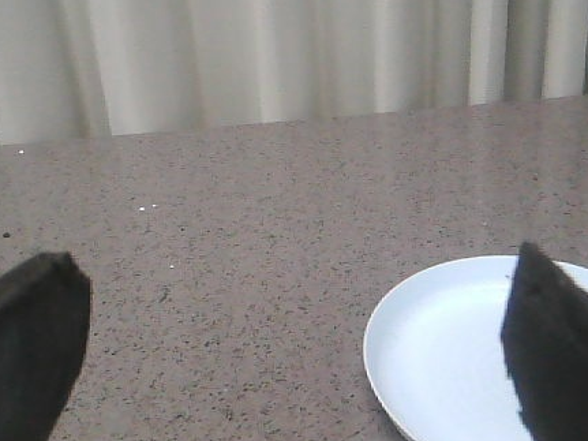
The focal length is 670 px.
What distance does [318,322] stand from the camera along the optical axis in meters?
0.451

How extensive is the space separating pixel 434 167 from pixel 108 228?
0.302 metres

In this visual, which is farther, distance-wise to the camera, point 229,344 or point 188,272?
point 188,272

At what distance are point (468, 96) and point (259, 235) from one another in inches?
13.56

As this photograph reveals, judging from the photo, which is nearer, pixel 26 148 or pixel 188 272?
pixel 188 272

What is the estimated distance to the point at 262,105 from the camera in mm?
759

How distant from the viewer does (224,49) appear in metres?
0.732

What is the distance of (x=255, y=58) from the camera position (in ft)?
2.396

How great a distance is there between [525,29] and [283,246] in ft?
1.332

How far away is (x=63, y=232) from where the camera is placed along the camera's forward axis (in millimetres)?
583

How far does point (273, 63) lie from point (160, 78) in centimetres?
12.9

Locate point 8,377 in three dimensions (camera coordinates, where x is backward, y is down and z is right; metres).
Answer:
(-0.088, 0.020, -0.036)

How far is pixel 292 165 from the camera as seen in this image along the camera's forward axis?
659 mm

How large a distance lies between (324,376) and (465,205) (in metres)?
0.225

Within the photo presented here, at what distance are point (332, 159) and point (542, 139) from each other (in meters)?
0.210

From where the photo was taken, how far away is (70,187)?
65.8cm

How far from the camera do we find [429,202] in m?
0.572

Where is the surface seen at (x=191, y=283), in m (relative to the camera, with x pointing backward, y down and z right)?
(-0.500, 0.046, -0.075)

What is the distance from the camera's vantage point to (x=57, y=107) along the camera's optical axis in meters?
0.764

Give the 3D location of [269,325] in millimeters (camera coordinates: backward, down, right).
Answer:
(-452, 69, -16)

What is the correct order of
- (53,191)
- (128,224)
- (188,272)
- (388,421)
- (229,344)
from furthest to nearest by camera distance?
(53,191), (128,224), (188,272), (229,344), (388,421)

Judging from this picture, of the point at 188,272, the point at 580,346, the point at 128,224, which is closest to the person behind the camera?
the point at 580,346

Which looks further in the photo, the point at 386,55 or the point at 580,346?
the point at 386,55
